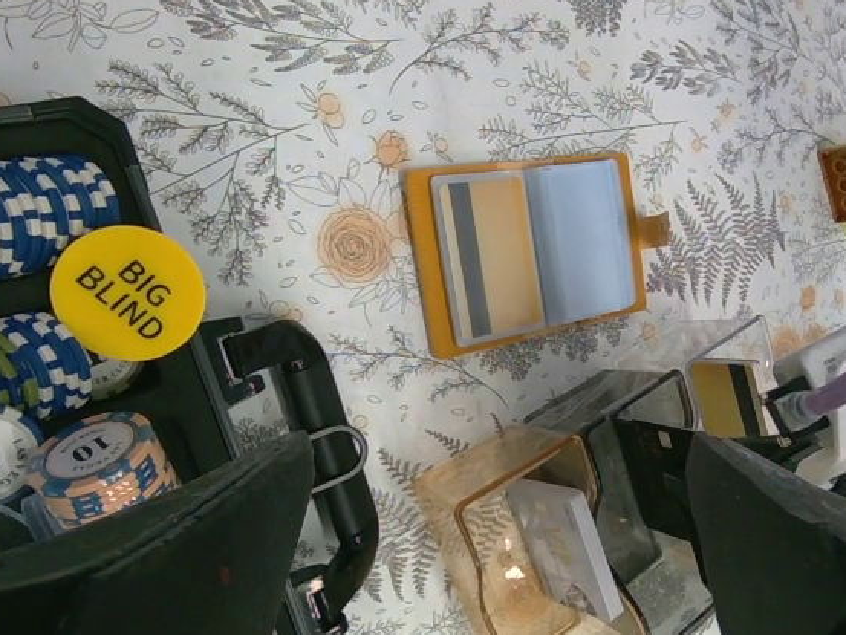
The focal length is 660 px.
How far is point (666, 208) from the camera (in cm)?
45.9
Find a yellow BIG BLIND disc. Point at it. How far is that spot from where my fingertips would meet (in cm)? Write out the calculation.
Where the fingertips would meet: at (502, 451), depth ≈ 14.9 cm
Yellow BIG BLIND disc: at (129, 291), depth ≈ 23.9 cm
Ahead = object depth - fingertip depth = 23.9 - 14.9 = 9.0 cm
Right of the fingertips ≈ -13.8 cm
Down from the fingertips ≈ -4.7 cm
Total distance = √(ahead² + right² + down²) = √(9.0² + (-13.8)² + (-4.7)²) = 17.1 cm
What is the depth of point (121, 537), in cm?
8.4
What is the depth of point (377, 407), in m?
0.357
